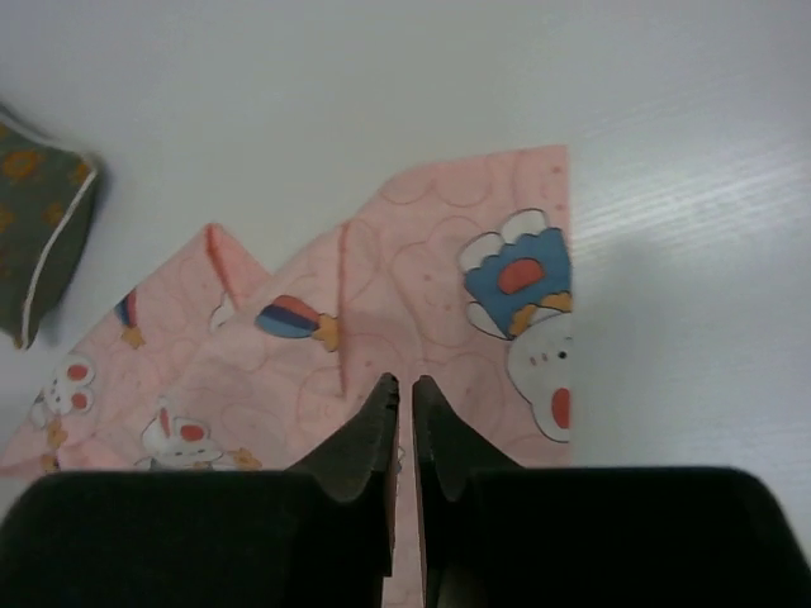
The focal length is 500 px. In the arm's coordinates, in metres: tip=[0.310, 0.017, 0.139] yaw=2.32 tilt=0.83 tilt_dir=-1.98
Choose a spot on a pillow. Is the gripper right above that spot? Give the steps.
Pillow: pixel (48, 183)
Where the gripper would land: (508, 323)
Gap right in the picture ≈ -0.361 m
Gap up in the picture ≈ 0.101 m
Picture right, in the arm's axes = (cos(yaw), sin(yaw)) = (cos(2.32), sin(2.32)) = (-0.681, 0.732)
Picture up, in the arm's axes = (-sin(yaw), cos(yaw)) = (-0.732, -0.681)
Move = gap right × picture right + gap up × picture up = -0.361 × (-0.681, 0.732) + 0.101 × (-0.732, -0.681) = (0.172, -0.333) m
Goal = tip + move = (0.310, 0.017) + (0.172, -0.333) = (0.482, -0.316) m
Distance to move = √(0.172² + (-0.333)²) = 0.375 m
Lined up (within 0.02 m)? 0.375 ≥ 0.02, so no
